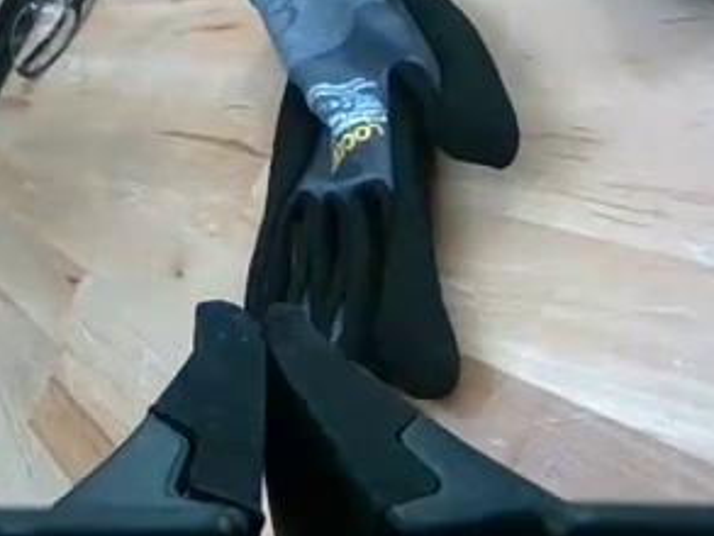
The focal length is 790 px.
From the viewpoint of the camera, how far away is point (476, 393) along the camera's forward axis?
0.24 meters

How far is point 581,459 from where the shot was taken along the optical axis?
0.21m

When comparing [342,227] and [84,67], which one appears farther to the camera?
[84,67]

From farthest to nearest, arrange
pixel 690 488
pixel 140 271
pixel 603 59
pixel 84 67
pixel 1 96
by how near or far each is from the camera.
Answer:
pixel 1 96 → pixel 84 67 → pixel 140 271 → pixel 603 59 → pixel 690 488

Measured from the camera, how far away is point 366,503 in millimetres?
64

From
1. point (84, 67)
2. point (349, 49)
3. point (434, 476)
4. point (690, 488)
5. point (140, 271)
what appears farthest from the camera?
point (84, 67)

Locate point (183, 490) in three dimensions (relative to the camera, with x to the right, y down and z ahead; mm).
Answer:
(-13, 17, 60)

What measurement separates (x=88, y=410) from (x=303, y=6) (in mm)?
213

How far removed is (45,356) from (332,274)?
224 millimetres

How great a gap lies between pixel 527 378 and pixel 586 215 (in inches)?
1.94

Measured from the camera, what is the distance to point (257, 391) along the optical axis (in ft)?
0.26

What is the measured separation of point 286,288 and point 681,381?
0.434 ft

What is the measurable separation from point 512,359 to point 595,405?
0.089 ft

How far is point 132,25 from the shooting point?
0.52 meters

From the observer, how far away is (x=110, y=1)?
0.56m

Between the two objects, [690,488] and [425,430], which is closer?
[425,430]

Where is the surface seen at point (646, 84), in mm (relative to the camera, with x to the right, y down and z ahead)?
(80, -53, 242)

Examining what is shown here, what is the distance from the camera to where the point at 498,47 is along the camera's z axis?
0.28m

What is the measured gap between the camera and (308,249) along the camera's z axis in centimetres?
28.5

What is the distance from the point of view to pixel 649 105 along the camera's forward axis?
0.24 m

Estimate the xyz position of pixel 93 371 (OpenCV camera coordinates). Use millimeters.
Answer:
(-130, 52, 380)

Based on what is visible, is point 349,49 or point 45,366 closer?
point 349,49

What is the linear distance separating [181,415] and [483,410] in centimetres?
17.5
